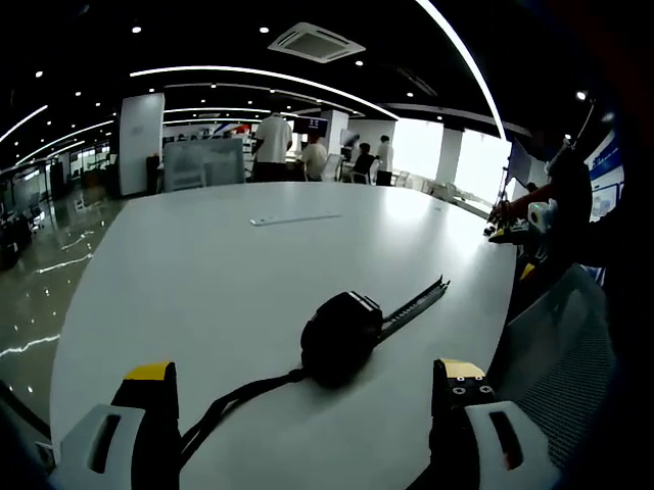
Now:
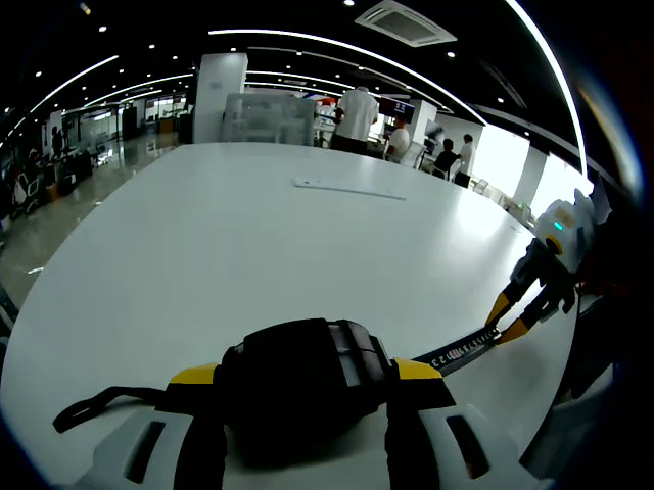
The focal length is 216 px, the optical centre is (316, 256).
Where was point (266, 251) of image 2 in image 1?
[270, 278]
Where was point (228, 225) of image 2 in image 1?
[229, 266]
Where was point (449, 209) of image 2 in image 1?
[381, 211]
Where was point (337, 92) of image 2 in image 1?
[250, 118]
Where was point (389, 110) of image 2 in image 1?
[303, 128]
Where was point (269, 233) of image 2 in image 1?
[264, 265]
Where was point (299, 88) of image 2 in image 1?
[213, 120]
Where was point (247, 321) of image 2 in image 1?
[287, 323]
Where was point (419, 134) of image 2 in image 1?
[334, 145]
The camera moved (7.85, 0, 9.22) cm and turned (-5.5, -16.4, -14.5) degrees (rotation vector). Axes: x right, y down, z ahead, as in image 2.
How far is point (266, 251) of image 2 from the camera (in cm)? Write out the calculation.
Same point in image 1: (270, 278)
Lens distortion: small
Without the rotation = (270, 278) rotated by (5.5, 16.4, 14.5) degrees = (331, 253)
Shift in x = 331 - 266 = 65 px
Pixels from centre = 331 - 316 = 15 px
Depth = (focal length * move right - pixels from centre * move ahead) / shift = (216 * 7.85 - 15 * 9.22) / 65 = (1695.6 - 138.3) / 65 = 1557.3 / 65 = 24.0 cm
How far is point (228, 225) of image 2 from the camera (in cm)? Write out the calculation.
Same point in image 1: (229, 266)
Lens distortion: too large to triangulate
Depth by eye ~ 27.0 cm
